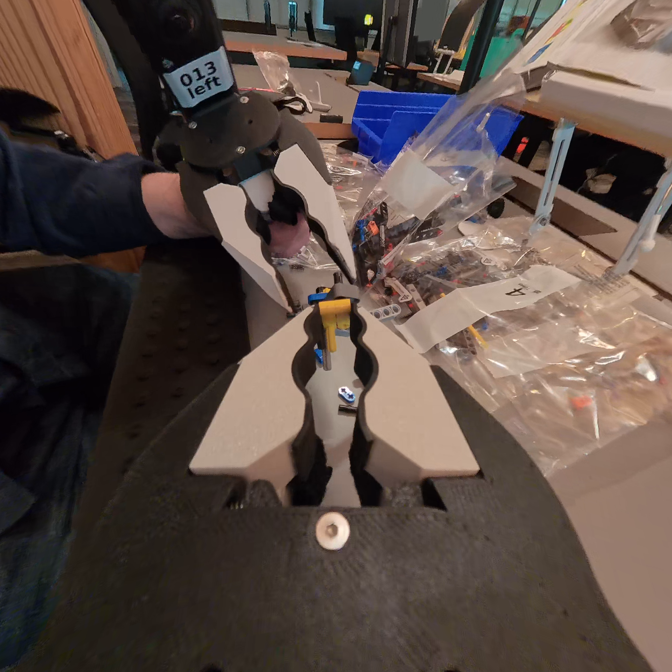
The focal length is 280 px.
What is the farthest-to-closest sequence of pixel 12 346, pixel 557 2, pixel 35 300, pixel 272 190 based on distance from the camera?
pixel 557 2 → pixel 35 300 → pixel 12 346 → pixel 272 190

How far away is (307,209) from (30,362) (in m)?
0.359

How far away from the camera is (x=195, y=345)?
22.5 cm

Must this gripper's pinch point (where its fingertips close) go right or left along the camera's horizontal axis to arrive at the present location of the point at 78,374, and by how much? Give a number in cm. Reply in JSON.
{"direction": "left", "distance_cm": 31.3}

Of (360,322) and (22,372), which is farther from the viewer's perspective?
(22,372)

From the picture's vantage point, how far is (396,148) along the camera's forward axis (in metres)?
0.554

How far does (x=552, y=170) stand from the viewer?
1.237 ft

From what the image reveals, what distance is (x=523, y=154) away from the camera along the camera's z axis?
7.025ft

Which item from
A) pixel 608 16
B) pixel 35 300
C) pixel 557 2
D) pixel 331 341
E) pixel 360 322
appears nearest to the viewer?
pixel 360 322

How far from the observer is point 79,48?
48.3cm

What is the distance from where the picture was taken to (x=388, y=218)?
31.4cm

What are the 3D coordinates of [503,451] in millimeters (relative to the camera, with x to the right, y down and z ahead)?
(40, 28, 67)

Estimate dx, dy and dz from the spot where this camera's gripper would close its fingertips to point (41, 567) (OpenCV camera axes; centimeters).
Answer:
(-24.7, 20.8, 8.3)

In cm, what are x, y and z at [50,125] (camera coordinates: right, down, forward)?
(-49.0, -36.2, 48.4)

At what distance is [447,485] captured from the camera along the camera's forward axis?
0.198ft

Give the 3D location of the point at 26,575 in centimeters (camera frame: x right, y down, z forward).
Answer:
(-25.2, 19.4, 22.9)

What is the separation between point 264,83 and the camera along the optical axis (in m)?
1.013

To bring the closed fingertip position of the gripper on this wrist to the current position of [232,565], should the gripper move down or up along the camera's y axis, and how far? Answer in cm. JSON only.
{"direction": "down", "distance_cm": 5.2}

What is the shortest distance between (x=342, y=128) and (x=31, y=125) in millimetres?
590

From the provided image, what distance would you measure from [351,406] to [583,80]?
0.393m

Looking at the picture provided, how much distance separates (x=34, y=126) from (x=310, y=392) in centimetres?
66.0

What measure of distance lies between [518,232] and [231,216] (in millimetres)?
415

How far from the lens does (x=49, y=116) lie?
0.470 metres

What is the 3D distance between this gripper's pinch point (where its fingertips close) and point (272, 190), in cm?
12.3

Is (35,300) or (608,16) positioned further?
(35,300)

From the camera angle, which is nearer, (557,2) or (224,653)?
(224,653)

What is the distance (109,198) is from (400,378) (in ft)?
1.159
